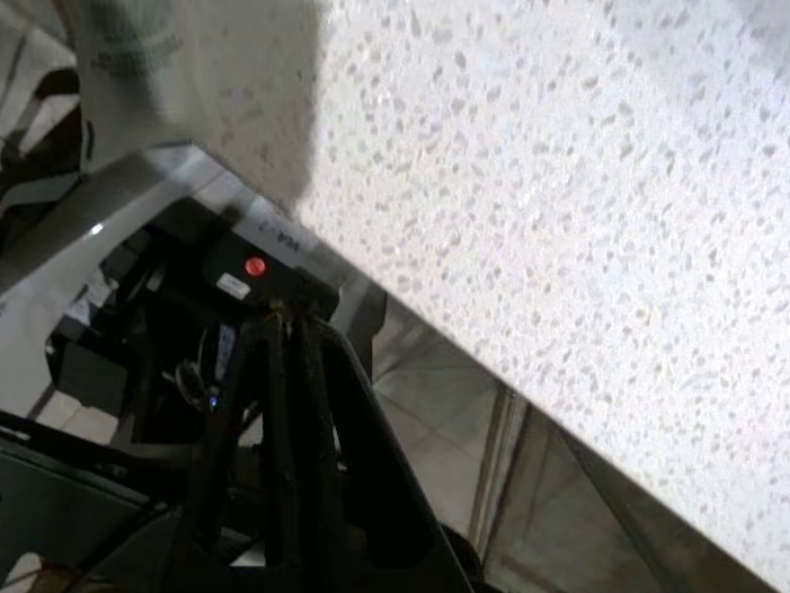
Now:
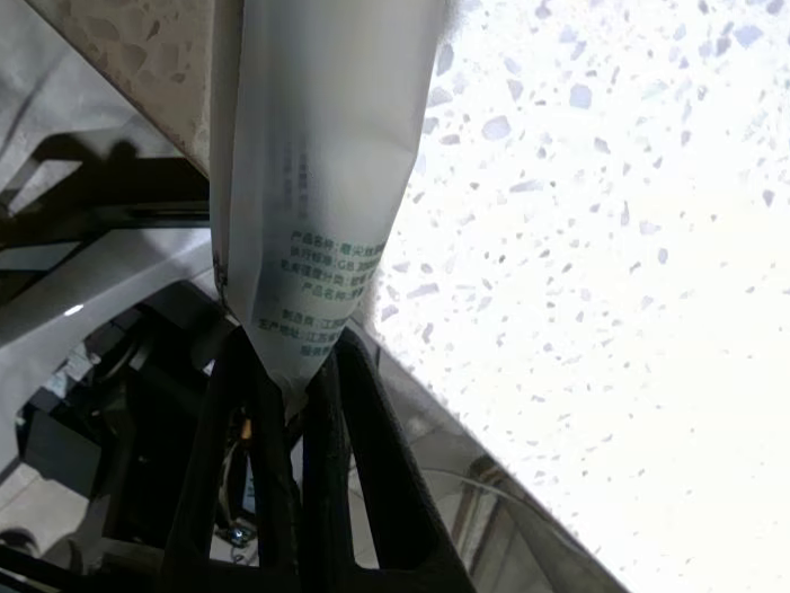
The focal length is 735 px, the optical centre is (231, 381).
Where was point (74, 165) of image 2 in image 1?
[75, 99]
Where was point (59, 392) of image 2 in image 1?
[83, 320]
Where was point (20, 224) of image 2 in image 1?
[32, 164]
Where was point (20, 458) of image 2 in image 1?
[55, 385]
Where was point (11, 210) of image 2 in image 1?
[22, 150]
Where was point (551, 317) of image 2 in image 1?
[365, 131]
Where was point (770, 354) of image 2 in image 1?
[581, 149]
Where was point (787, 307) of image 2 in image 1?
[584, 101]
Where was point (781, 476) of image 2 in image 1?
[626, 268]
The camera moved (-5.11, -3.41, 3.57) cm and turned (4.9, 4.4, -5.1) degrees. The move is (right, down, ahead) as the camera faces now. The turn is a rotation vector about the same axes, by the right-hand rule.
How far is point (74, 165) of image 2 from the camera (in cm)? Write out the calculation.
Match in image 1: (75, 99)
Lens distortion: small
Without the rotation = (75, 99) rotated by (-4.9, -4.4, 5.1) degrees = (43, 150)
Disparity in x = 43 - 74 = -31 px
Pixels from centre = 43 - 231 = -188 px
Depth = (focal length · move right - pixels from centre · move ahead) / disparity = (735 · (-5.11) - (-188) · 3.57) / (-31) = (-3755.85 - (-671.16)) / (-31) = -3084.69 / (-31) = 99.5 cm
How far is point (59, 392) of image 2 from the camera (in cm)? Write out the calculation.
Match in image 1: (83, 320)
Lens distortion: small
Without the rotation = (83, 320) rotated by (-4.9, -4.4, 5.1) degrees = (27, 367)
Disparity in x = 27 - 59 = -32 px
Pixels from centre = 27 - 231 = -204 px
Depth = (focal length · move right - pixels from centre · move ahead) / disparity = (735 · (-5.11) - (-204) · 3.57) / (-32) = (-3755.85 - (-728.28)) / (-32) = -3027.57 / (-32) = 94.6 cm
